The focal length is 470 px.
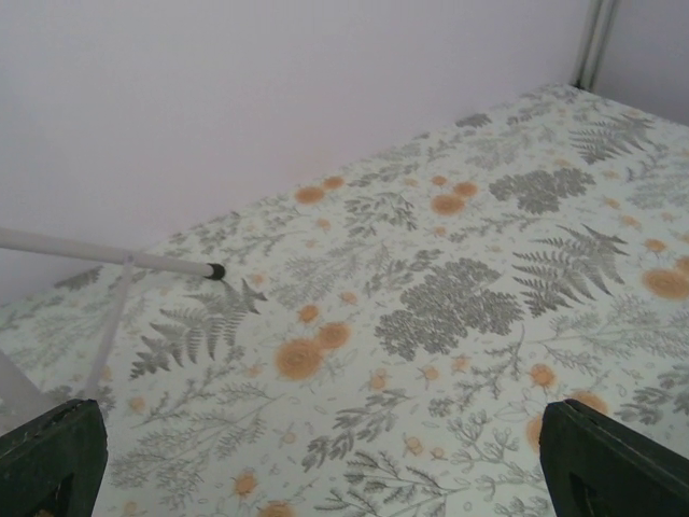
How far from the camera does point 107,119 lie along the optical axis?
0.474 m

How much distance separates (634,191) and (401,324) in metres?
0.349

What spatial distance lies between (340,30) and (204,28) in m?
0.168

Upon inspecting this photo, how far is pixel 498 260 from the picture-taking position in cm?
51.1

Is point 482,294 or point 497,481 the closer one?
point 497,481

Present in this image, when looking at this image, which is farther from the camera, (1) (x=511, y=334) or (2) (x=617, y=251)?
(2) (x=617, y=251)

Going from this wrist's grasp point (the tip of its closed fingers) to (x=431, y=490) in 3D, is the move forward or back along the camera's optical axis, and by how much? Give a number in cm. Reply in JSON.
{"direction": "forward", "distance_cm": 24.7}

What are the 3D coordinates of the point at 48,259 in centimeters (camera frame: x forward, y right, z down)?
(52.3, -34.7, 0.1)

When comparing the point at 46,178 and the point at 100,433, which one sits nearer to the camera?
the point at 100,433

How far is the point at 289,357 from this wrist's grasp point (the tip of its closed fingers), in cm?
35.2

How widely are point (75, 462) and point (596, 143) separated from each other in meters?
0.731

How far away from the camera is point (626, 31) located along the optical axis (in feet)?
2.449

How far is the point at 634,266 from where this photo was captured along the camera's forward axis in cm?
48.8

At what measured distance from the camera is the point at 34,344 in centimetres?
47.4

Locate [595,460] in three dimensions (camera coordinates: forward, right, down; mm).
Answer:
(79, 41, 33)

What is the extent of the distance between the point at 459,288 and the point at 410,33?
0.351 m

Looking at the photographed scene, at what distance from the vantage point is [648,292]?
0.462 meters

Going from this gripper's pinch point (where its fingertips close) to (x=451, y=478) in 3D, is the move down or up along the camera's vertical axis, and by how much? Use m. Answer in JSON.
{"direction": "down", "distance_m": 0.128}

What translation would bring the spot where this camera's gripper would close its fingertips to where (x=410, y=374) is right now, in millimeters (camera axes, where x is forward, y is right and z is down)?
(321, 62, 68)

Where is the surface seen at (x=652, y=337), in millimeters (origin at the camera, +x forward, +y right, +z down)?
(424, 270, 70)

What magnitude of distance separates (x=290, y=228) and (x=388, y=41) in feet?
0.895

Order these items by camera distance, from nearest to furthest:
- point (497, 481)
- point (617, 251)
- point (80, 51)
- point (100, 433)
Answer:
point (100, 433) → point (497, 481) → point (80, 51) → point (617, 251)

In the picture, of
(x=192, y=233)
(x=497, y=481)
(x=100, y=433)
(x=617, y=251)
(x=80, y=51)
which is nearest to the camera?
(x=100, y=433)

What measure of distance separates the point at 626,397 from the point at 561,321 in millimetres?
84

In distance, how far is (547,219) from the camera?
1.819 ft

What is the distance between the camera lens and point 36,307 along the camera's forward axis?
1.693ft

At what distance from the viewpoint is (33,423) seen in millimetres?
77
